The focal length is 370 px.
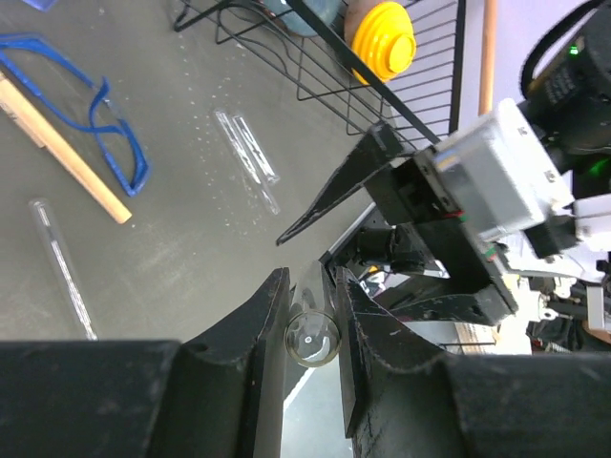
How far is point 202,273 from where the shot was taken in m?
0.418

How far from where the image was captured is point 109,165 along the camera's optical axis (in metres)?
0.338

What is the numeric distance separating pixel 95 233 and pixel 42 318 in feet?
0.264

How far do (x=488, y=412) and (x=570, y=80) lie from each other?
0.659 ft

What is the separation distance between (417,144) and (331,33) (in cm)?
47.9

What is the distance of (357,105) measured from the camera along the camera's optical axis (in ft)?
2.138

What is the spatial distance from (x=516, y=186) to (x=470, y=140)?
30 mm

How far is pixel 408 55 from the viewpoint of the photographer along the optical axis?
1.909 ft

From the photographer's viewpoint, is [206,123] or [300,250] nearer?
[206,123]

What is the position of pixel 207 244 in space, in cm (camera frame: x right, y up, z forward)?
(-11.7, -1.7, 42.4)

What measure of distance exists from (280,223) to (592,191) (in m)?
0.356

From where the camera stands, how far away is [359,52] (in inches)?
22.66

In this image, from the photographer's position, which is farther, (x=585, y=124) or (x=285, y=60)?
(x=285, y=60)

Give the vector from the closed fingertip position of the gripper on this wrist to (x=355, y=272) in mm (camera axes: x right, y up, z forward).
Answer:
(75, -53, 480)

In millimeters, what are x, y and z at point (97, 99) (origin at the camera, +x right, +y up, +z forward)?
(-178, 109, 309)

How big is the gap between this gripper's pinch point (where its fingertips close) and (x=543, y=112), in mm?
155

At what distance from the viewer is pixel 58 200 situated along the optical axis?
0.312 metres

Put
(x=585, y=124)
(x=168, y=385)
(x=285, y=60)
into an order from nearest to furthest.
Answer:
(x=168, y=385) < (x=585, y=124) < (x=285, y=60)

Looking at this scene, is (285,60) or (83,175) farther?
(285,60)

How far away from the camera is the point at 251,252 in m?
0.472

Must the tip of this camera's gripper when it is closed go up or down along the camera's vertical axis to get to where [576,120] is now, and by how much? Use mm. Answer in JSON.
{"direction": "up", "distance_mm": 73}

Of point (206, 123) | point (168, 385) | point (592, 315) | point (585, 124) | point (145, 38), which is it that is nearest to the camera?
point (168, 385)

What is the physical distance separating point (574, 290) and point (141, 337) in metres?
1.430

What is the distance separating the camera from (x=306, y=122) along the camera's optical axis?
552 mm

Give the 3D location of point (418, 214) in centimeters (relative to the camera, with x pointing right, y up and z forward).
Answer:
(6.8, 1.0, 23.3)

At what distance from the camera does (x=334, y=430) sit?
6.7cm

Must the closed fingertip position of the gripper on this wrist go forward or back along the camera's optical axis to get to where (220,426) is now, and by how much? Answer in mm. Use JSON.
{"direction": "back", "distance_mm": 118}
